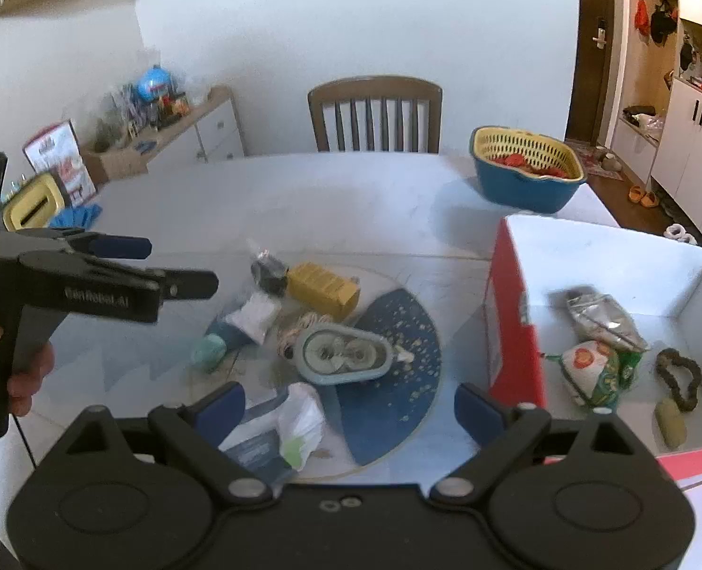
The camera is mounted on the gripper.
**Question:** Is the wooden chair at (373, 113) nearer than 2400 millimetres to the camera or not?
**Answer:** Yes

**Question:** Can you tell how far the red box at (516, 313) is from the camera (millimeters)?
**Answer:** Roughly 217 millimetres

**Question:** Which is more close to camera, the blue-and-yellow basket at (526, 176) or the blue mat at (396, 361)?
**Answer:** The blue mat

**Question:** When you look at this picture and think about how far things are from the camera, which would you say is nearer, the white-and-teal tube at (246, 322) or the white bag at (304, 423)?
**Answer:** The white bag

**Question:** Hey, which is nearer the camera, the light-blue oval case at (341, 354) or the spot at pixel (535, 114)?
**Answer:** The light-blue oval case at (341, 354)

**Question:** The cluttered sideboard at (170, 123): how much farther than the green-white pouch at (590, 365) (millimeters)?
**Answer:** Roughly 676 millimetres

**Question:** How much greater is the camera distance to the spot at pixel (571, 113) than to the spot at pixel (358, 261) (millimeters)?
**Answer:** Roughly 1704 millimetres

